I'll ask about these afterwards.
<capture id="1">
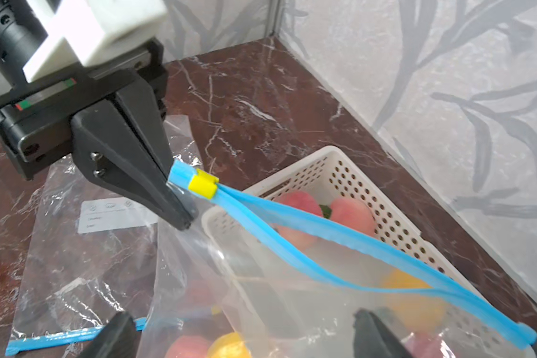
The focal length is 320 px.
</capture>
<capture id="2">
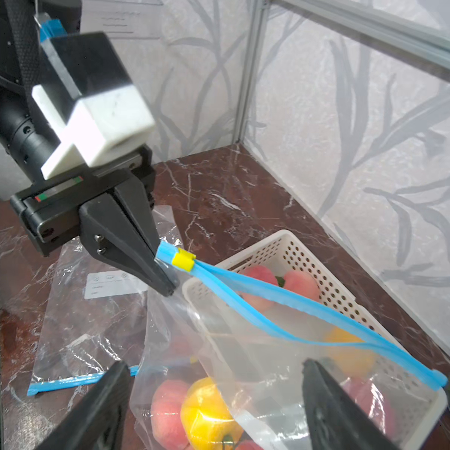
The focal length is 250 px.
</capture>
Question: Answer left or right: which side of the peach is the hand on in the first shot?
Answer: left

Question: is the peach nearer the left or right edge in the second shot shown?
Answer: right

